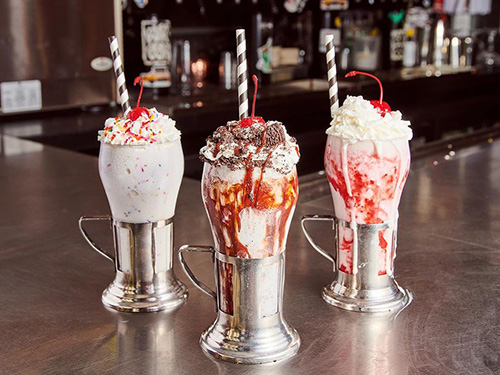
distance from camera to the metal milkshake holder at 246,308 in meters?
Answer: 1.085
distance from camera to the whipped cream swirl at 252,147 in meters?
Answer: 1.043
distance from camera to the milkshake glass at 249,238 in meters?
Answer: 1.059
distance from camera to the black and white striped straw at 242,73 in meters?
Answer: 1.082
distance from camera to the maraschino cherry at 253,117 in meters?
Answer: 1.073
